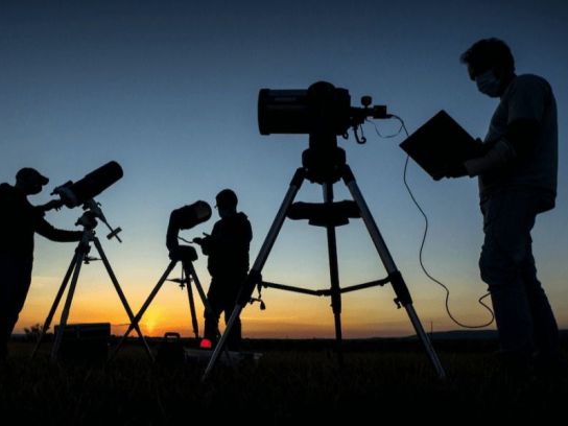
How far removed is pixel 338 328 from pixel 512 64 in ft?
8.25

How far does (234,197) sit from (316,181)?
10.9 ft

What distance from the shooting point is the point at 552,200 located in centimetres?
326

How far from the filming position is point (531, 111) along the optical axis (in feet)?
10.2

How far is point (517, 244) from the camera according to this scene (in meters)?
3.19

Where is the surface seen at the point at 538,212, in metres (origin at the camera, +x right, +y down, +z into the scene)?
(1.94, 0.00, 3.38)

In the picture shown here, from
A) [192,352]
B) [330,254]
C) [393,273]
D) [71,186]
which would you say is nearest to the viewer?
[393,273]

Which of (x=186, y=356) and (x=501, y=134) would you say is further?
(x=186, y=356)

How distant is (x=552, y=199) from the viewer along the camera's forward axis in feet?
10.7

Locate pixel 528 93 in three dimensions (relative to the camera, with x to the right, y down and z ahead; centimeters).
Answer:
(174, -85, 315)

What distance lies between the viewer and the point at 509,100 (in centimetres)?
331

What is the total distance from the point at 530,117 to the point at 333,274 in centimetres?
183

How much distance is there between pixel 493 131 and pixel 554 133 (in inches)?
16.6

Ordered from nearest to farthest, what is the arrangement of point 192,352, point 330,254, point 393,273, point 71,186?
point 393,273 < point 330,254 < point 192,352 < point 71,186

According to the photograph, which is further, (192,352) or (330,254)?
(192,352)

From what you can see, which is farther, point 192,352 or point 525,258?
point 192,352

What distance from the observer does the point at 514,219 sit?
10.6ft

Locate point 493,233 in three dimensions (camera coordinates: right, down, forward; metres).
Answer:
(1.55, 0.15, 3.29)

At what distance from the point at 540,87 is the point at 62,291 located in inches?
215

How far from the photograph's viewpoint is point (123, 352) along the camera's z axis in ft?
25.8

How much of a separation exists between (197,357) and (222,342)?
1.61 m

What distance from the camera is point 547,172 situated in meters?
3.22

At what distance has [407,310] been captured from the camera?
9.43 ft
